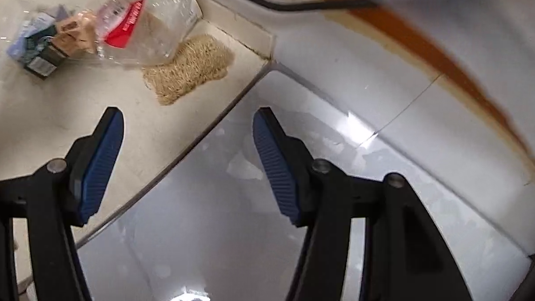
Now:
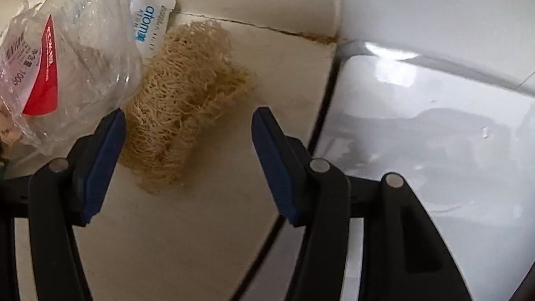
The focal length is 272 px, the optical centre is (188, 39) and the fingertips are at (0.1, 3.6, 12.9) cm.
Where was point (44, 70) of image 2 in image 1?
[125, 23]
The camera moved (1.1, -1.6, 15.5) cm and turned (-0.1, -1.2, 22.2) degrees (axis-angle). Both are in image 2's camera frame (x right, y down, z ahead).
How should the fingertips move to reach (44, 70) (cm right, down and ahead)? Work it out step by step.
In image 1: (125, 23)
Lens distortion: too large to triangulate
Depth: about 13.1 cm
Right of the camera: about -7.7 cm
Down from the camera: about 1.6 cm
Offset = (right, down, depth) - fingertips = (-7.7, 1.6, 13.1) - (0.1, 3.6, 12.9) = (-7.8, -2.0, 0.2) cm
Between the fingers? no
